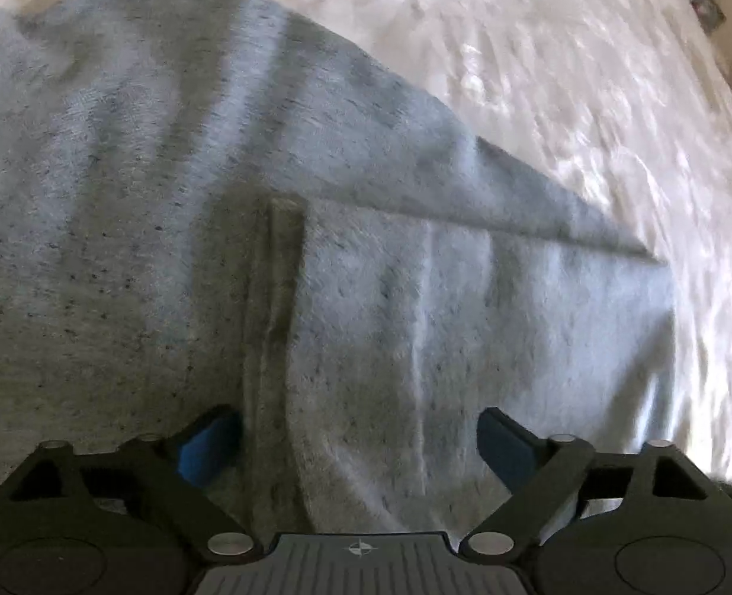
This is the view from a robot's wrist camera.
Query: Camera-to-spot at pixel (x=55, y=239) range?
Result: 10.7 cm.
Query: depth from camera for the spot at pixel (x=683, y=160)
Result: 38.1 cm.
Query: Give me the range from the camera to the spot at pixel (x=460, y=208).
Result: 16.8 cm.
Query: How far is the spot at pixel (x=109, y=54) to the spot at pixel (x=567, y=414)?
Result: 24.7 cm.
Query: How far is the spot at pixel (x=558, y=309) from me, looking through this camera?
Result: 18.5 cm.
